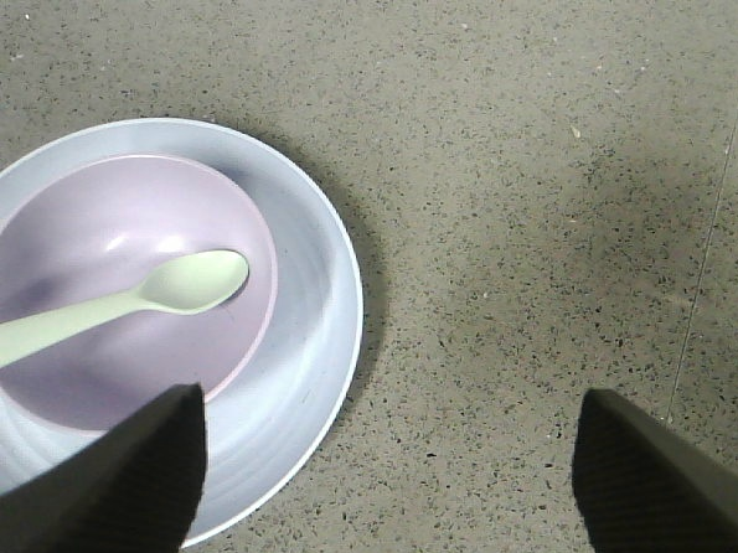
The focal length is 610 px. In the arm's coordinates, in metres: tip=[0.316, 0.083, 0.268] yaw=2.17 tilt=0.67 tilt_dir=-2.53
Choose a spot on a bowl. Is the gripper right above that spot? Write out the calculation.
Bowl: pixel (125, 213)
Where the gripper would land: (392, 454)
Gap right in the picture ≈ -0.145 m
Gap up in the picture ≈ 0.122 m
Picture right, in the arm's axes = (cos(yaw), sin(yaw)) = (cos(2.17), sin(2.17)) = (-0.564, 0.826)
Picture up, in the arm's axes = (-sin(yaw), cos(yaw)) = (-0.826, -0.564)
Move = gap right · picture right + gap up · picture up = -0.145 · (-0.564, 0.826) + 0.122 · (-0.826, -0.564) = (-0.019, -0.189) m
New position = tip + move = (0.316, 0.083) + (-0.019, -0.189) = (0.297, -0.106) m
Distance to move = √((-0.019)² + (-0.189)²) = 0.190 m
Lined up (within 0.02 m)? 0.190 ≥ 0.02, so no
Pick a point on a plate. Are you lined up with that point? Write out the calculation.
Plate: pixel (274, 414)
Where the gripper would land: (392, 454)
Gap right in the picture ≈ -0.060 m
Gap up in the picture ≈ 0.018 m
Picture right, in the arm's axes = (cos(yaw), sin(yaw)) = (cos(2.17), sin(2.17)) = (-0.564, 0.826)
Picture up, in the arm's axes = (-sin(yaw), cos(yaw)) = (-0.826, -0.564)
Move = gap right · picture right + gap up · picture up = -0.060 · (-0.564, 0.826) + 0.018 · (-0.826, -0.564) = (0.019, -0.060) m
New position = tip + move = (0.316, 0.083) + (0.019, -0.060) = (0.335, 0.023) m
Distance to move = √(0.019² + (-0.060)²) = 0.063 m
Lined up (within 0.02 m)? 0.063 ≥ 0.02, so no
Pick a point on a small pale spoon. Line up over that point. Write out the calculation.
Small pale spoon: pixel (196, 282)
Where the gripper would land: (392, 454)
Gap right in the picture ≈ -0.103 m
Gap up in the picture ≈ 0.084 m
Picture right, in the arm's axes = (cos(yaw), sin(yaw)) = (cos(2.17), sin(2.17)) = (-0.564, 0.826)
Picture up, in the arm's axes = (-sin(yaw), cos(yaw)) = (-0.826, -0.564)
Move = gap right · picture right + gap up · picture up = -0.103 · (-0.564, 0.826) + 0.084 · (-0.826, -0.564) = (-0.011, -0.132) m
New position = tip + move = (0.316, 0.083) + (-0.011, -0.132) = (0.305, -0.049) m
Distance to move = √((-0.011)² + (-0.132)²) = 0.132 m
Already lined up (within 0.02 m)? 0.132 ≥ 0.02, so no
